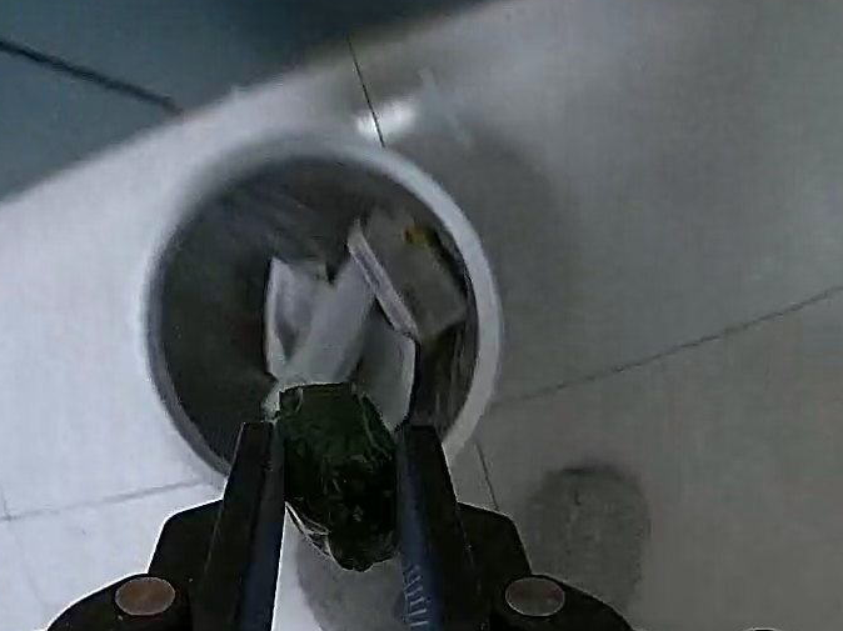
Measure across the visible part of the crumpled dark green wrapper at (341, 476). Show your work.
Real size ≈ 3.5 cm
Edges: (321, 383), (363, 571)
Size in the image = √((363 − 321)² + (571 − 383)²) = 193 px
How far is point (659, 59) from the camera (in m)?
0.663
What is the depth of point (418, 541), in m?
0.093
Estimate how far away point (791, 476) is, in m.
0.629
